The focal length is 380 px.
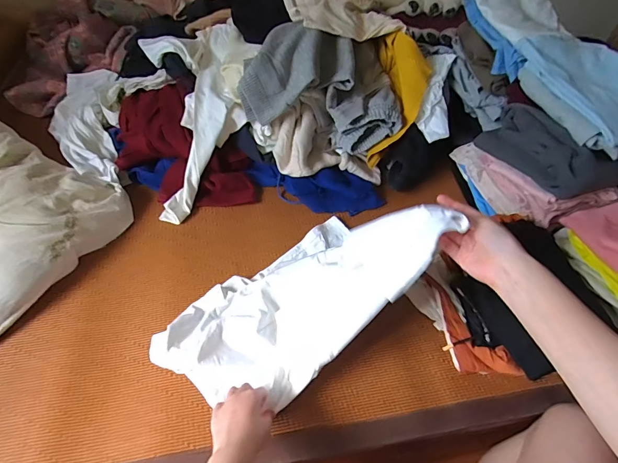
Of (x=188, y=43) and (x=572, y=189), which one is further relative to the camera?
(x=188, y=43)

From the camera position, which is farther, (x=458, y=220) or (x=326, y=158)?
(x=326, y=158)

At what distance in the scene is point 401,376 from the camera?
662mm

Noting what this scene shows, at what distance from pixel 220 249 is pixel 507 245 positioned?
1.872 feet

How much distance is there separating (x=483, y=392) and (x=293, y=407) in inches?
12.98

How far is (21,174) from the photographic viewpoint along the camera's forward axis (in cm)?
77.7

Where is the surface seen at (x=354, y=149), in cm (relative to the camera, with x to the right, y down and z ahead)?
(11.3, -20.5, 93.6)

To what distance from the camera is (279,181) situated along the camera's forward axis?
0.934 meters

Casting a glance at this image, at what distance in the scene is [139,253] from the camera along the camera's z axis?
787 millimetres

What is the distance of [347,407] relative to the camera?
61.8cm

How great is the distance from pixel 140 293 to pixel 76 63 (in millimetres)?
842

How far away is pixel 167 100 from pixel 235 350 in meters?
0.609

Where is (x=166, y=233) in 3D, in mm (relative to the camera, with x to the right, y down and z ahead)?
(-314, 4, 833)

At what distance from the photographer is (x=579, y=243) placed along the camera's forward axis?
736mm

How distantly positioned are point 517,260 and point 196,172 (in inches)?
27.08

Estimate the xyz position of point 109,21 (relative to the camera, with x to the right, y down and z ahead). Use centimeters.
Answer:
(-61.1, -64.4, 115.4)

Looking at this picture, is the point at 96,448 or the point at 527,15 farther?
the point at 527,15

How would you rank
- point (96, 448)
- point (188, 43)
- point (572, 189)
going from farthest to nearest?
point (188, 43), point (572, 189), point (96, 448)

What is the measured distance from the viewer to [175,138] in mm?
869

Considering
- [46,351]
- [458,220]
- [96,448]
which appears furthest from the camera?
[46,351]

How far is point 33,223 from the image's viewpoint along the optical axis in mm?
699

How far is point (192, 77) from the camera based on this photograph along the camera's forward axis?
2.959 feet

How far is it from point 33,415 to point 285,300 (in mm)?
429
